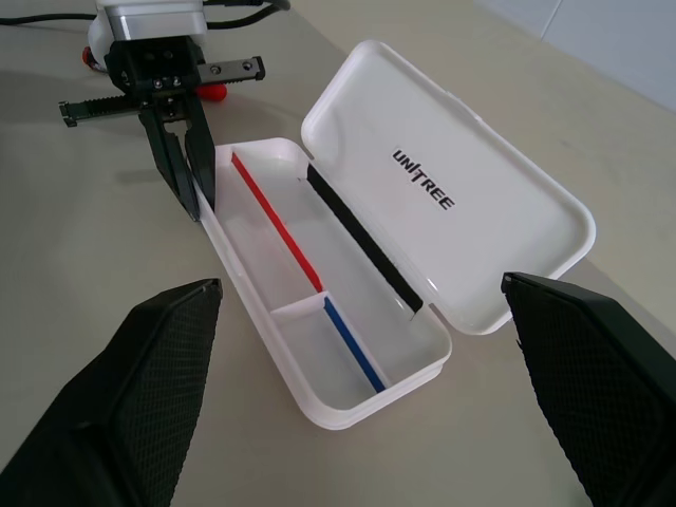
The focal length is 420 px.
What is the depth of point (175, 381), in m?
0.073
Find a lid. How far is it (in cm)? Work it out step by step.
Pixel: (461, 211)
Opposite edges: (384, 251), (489, 129)
Span in pixels = √((489 - 384)² + (251 - 129)²) = 161 px
True span ≈ 9.4 cm
Depth = focal length · true span / span in pixels = 420 · 9.4 / 161 = 24.5 cm
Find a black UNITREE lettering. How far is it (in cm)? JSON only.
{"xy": [418, 176], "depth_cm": 25.9}
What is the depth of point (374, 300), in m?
0.263
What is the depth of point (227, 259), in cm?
23.3
